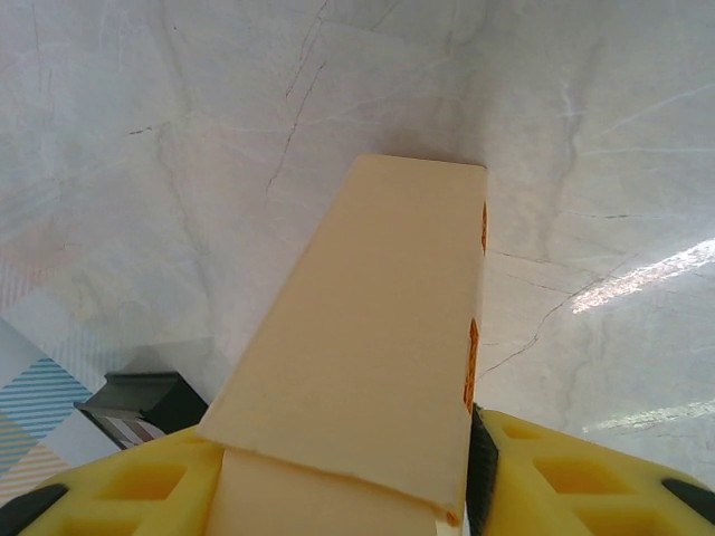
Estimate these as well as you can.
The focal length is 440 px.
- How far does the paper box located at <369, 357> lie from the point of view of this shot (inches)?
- 3 in
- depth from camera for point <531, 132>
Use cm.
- 12 cm
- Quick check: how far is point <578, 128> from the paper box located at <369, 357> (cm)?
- 8 cm
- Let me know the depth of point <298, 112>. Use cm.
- 15 cm
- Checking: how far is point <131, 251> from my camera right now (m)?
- 0.28 m
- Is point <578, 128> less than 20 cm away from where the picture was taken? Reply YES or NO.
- YES
